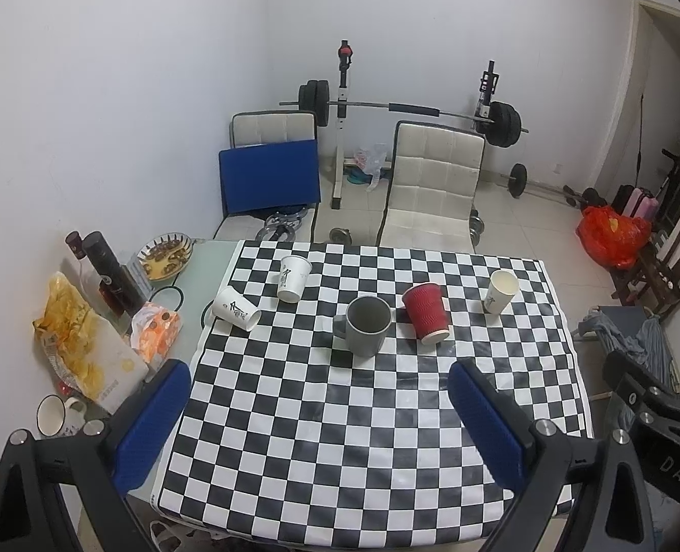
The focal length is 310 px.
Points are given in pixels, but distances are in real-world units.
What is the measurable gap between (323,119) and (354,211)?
0.667 metres

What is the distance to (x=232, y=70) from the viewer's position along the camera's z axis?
3.858 ft

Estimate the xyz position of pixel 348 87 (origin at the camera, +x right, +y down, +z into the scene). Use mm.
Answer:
(84, -1354, 1970)

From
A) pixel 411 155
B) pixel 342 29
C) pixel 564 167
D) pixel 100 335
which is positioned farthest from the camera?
pixel 564 167

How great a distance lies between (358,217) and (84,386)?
74.12 inches

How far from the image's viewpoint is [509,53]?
5.351ft

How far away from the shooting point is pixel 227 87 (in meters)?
1.176

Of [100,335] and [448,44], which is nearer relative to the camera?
[100,335]

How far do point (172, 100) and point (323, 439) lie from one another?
1.048 meters

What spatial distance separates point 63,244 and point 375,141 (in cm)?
222.7

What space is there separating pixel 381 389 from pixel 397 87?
213.3 centimetres

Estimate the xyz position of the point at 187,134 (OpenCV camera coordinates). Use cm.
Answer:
(-54.0, -50.8, 94.2)

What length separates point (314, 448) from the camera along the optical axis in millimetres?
492

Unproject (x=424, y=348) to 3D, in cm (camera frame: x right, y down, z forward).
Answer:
(18.0, 15.2, 63.7)

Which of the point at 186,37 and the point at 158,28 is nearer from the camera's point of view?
the point at 158,28

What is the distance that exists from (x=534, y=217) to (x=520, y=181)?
342mm

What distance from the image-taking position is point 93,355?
0.450 metres

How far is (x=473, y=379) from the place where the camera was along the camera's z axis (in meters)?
0.103

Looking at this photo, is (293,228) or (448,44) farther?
(448,44)

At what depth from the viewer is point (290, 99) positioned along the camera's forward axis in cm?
203.3

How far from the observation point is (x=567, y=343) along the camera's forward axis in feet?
2.073

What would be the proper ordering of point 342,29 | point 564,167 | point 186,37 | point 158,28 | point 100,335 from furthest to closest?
point 564,167
point 342,29
point 186,37
point 158,28
point 100,335

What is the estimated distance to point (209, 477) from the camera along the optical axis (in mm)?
436
